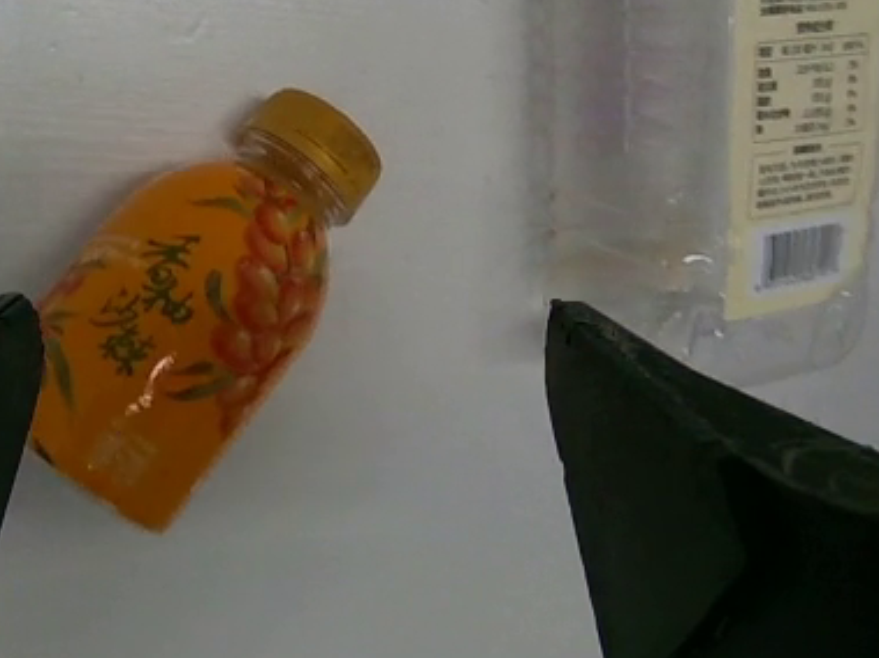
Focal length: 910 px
(1) Looking at this photo, which direction (right or left) should the gripper shift to avoid the short orange bottle @ (x=195, y=313)?
Solution: right
(2) Horizontally in the frame, is the pale-label bottle @ (x=722, y=26) to the right or left of the hand?
Solution: right
(3) which way does the short orange bottle @ (x=195, y=313) move in the image to get to the pale-label bottle @ (x=722, y=26), up or down?
Solution: up
(4) Would going 0.057 m forward take the gripper's fingertips beyond the pale-label bottle @ (x=722, y=26)?
Solution: no
(5) If the camera-carrying gripper advances 0.02 m, do the fingertips stop short of the point even with the short orange bottle @ (x=195, y=313)?
Solution: yes
